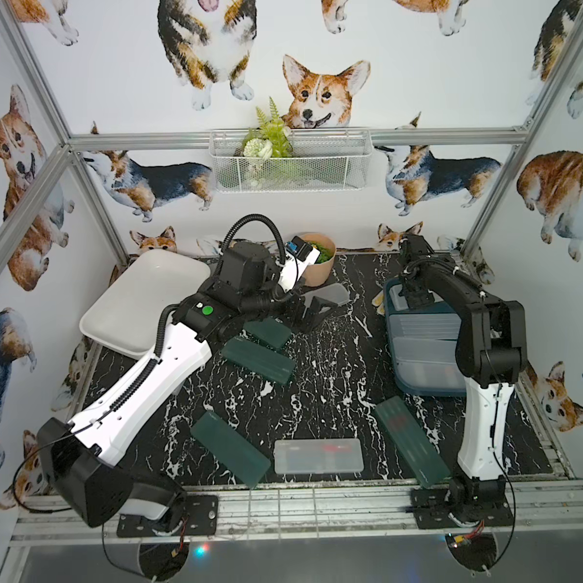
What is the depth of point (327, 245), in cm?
114.2
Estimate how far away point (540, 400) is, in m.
0.959
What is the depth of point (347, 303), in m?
1.111
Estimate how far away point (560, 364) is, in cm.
88.6
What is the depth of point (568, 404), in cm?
86.4
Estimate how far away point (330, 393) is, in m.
0.929
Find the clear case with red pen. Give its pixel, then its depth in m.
(334, 455), 0.824 m
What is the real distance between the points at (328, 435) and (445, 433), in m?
0.278
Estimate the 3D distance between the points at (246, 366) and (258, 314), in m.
0.412
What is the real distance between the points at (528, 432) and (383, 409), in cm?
34.7
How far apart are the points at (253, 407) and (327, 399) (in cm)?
18.9
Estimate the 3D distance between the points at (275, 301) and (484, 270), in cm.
87.5
